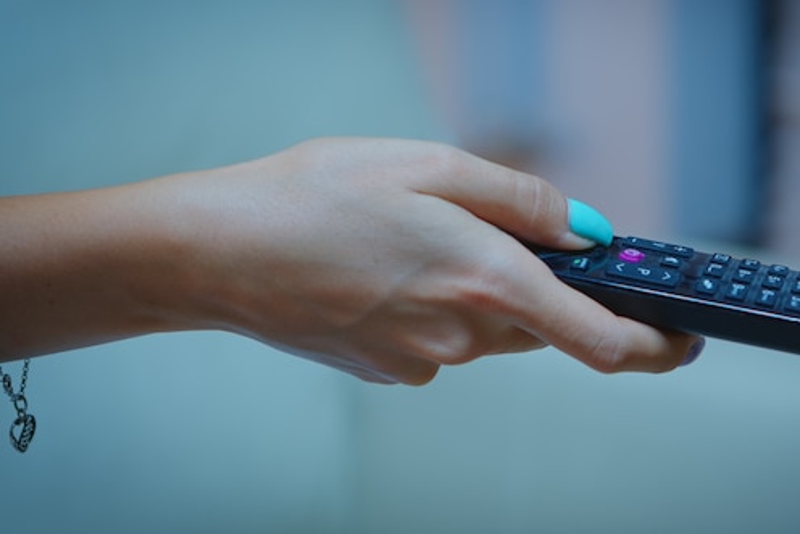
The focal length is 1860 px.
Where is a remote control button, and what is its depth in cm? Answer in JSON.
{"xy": [644, 273], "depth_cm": 59.3}
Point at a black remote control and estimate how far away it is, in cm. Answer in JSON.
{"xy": [766, 308], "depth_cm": 57.1}
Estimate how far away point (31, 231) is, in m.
0.601
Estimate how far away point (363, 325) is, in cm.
60.7
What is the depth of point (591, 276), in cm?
59.6
